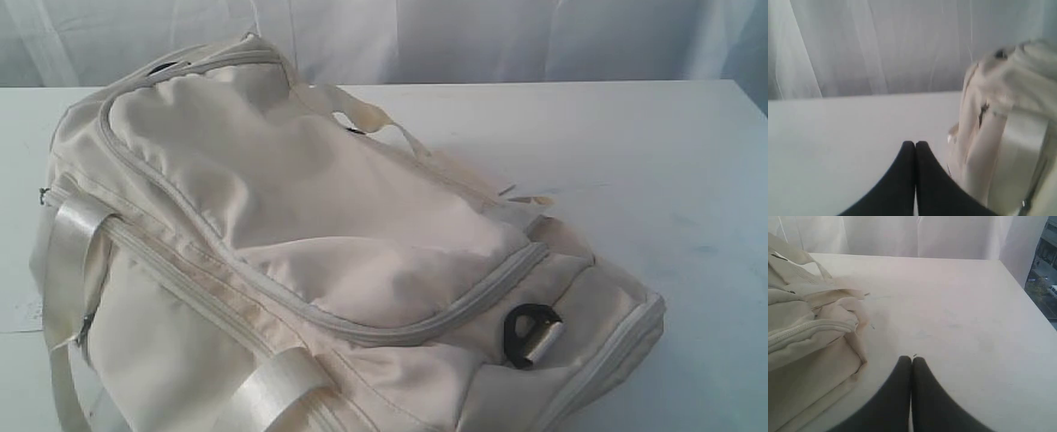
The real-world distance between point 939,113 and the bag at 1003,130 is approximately 0.368 m.
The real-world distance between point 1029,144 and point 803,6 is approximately 0.756 m.
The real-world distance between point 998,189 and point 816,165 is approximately 0.357 m.
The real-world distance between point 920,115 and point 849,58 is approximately 0.345 m.
